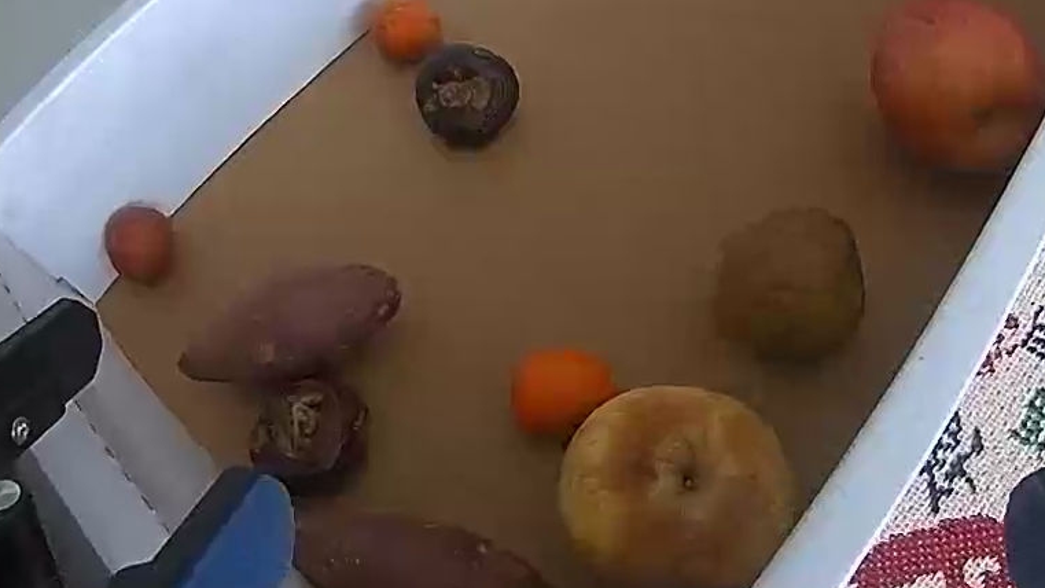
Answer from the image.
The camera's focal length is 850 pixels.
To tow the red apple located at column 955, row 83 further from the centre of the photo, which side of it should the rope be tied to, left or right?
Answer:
right
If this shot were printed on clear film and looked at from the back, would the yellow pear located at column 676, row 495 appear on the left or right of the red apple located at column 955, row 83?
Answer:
right
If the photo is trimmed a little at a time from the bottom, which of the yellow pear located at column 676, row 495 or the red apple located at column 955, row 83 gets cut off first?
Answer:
the yellow pear
